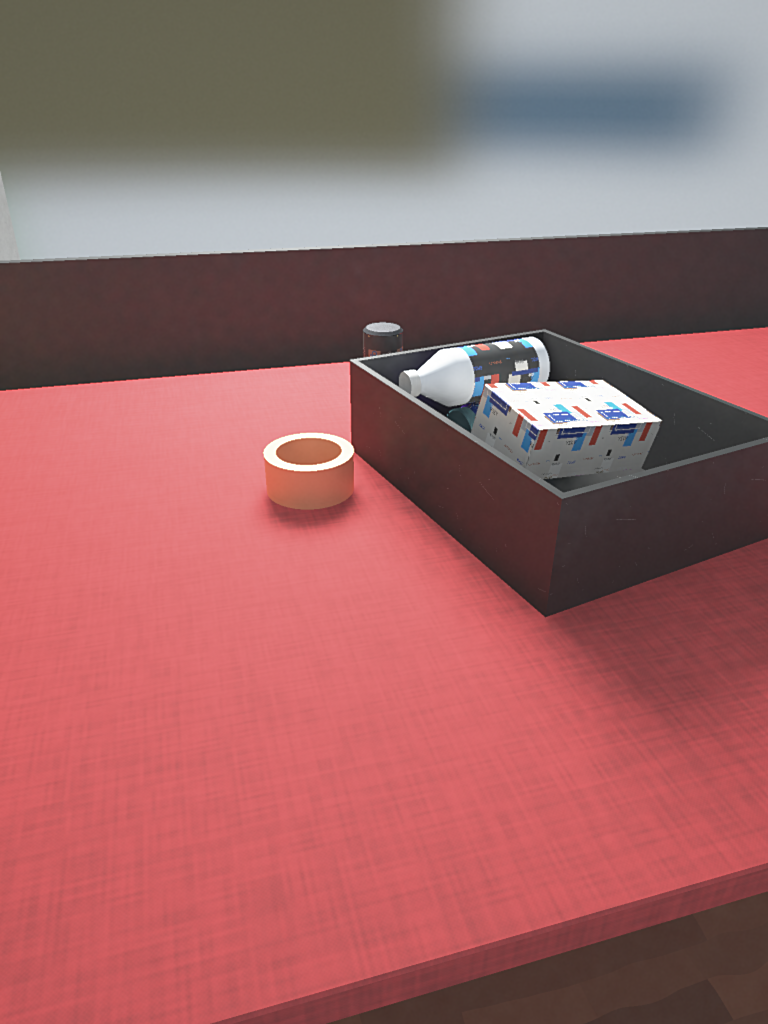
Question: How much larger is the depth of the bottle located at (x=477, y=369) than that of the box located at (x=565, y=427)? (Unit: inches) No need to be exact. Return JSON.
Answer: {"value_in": 6}

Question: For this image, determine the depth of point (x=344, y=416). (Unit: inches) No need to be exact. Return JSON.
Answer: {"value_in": 42}

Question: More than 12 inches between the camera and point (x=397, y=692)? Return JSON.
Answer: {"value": true}

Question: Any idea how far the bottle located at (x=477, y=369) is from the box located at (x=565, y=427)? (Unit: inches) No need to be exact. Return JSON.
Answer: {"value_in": 7}

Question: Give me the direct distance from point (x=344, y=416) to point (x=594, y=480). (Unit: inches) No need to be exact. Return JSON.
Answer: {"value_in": 15}

